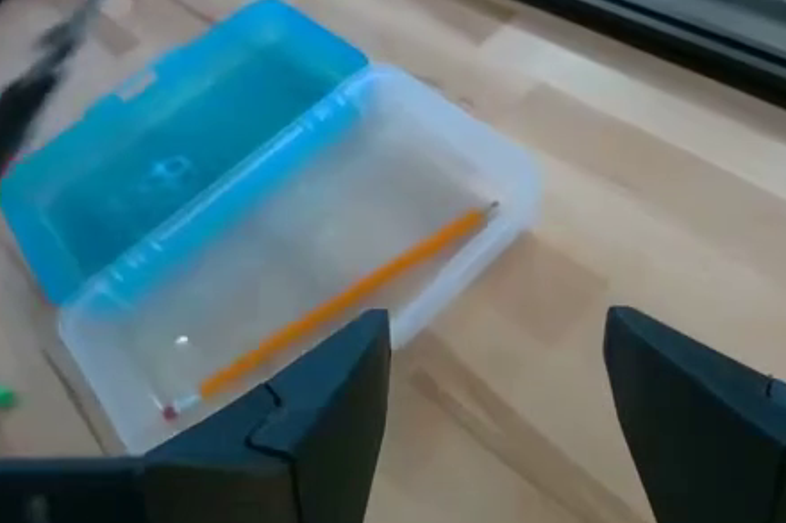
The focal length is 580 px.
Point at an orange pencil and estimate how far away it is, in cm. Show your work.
Location: (472, 218)
Opposite edges: (163, 414), (495, 205)
Size in pixels = sqrt((495 - 163)**2 + (414 - 205)**2) = 392 px
Physical size ~ 19.4 cm
Distance = focal length * physical size / size in pixels = 580 * 19.4 / 392 = 28.7 cm
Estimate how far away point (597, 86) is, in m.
0.341
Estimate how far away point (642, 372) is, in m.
0.091
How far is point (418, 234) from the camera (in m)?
0.308
